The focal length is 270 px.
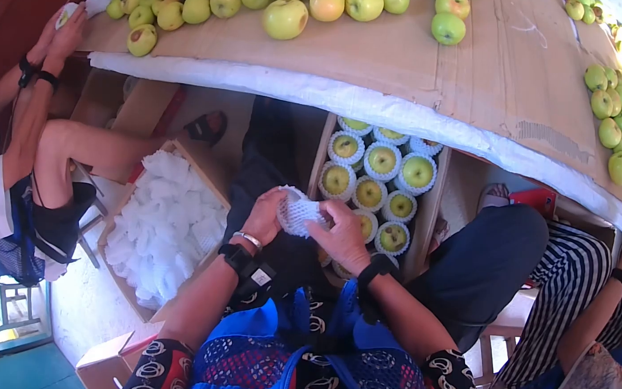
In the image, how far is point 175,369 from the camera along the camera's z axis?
0.232 metres

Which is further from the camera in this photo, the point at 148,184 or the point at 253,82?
the point at 148,184

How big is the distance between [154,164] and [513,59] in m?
0.769

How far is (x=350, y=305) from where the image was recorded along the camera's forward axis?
333mm

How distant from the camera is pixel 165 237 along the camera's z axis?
21.33 inches

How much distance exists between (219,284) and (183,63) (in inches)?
14.98

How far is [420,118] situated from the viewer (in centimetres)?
37.3

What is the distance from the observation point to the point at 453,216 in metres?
0.744

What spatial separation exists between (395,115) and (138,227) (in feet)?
1.986

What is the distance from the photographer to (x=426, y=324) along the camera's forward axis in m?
0.324

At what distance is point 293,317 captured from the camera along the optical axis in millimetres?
335

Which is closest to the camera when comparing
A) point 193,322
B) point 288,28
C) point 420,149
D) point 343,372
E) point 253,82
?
point 343,372

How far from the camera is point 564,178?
13.09 inches

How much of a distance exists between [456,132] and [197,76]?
1.446 feet

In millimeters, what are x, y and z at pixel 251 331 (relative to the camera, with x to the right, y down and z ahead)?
(-65, 150, 268)

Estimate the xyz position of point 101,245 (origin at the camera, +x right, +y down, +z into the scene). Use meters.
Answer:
(-0.575, 0.151, 0.578)

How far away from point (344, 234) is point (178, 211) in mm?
397

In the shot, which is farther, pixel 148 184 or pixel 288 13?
pixel 148 184

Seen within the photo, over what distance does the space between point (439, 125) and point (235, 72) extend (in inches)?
13.25

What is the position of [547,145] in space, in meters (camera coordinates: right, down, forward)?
(0.410, -0.078, 0.334)

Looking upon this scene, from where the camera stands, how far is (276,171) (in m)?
0.533

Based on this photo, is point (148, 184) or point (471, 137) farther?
point (148, 184)

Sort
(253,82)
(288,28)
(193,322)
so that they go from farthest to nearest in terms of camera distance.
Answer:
(253,82) > (288,28) > (193,322)
